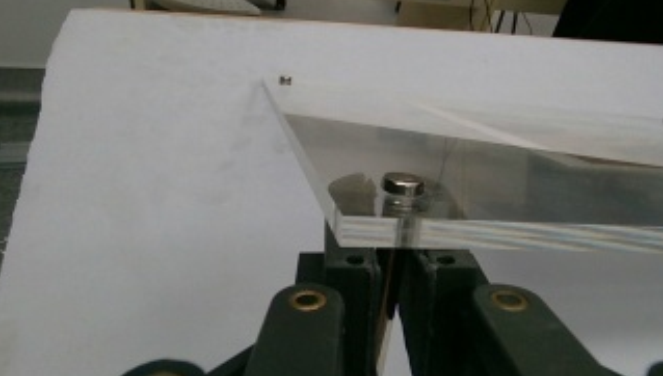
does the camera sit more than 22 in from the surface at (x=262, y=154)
No.

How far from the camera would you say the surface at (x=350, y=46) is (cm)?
It's roughly 37.8 cm from the lens.

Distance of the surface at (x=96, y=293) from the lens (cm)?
16.3 cm, roughly.

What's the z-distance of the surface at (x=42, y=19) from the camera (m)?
Its depth is about 1.165 m.

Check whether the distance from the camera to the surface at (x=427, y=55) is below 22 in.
Yes.

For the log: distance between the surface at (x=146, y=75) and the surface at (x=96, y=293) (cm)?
Just about 16.7 cm.

